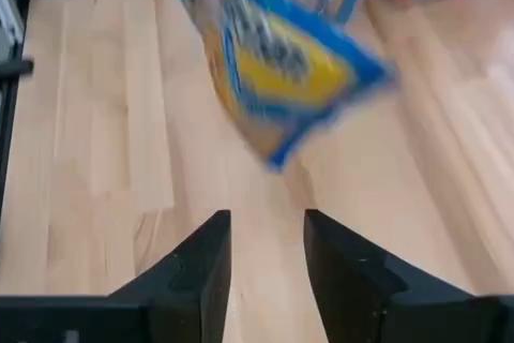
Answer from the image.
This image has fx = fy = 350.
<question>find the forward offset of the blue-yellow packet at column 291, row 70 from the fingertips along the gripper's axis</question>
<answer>Looks like 6.1 centimetres.</answer>
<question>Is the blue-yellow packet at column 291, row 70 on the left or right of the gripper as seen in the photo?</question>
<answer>right</answer>
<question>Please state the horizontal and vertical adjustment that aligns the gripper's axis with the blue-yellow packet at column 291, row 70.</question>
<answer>Shift 1.3 centimetres to the right and 4.0 centimetres up.</answer>
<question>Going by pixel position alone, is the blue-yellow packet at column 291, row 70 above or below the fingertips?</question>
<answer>The blue-yellow packet at column 291, row 70 appears above the fingertips in the photo.</answer>
